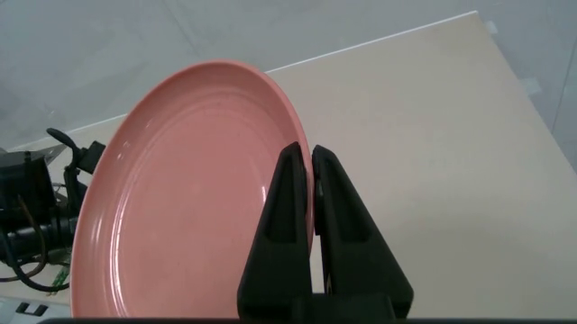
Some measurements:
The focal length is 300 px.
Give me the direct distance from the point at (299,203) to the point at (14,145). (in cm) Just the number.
160.3

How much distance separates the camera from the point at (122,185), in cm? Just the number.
18.3

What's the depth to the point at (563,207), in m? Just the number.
0.267

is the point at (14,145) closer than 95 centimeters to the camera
no

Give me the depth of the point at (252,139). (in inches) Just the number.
5.8

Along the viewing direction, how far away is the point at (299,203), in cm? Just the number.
9.0

